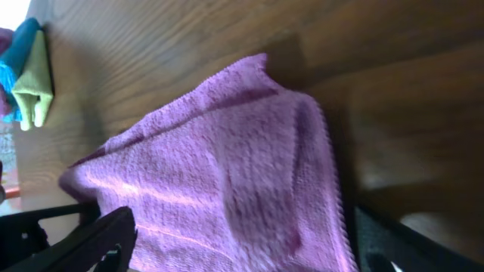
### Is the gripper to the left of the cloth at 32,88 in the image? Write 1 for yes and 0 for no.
0

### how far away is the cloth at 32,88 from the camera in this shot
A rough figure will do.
369 millimetres

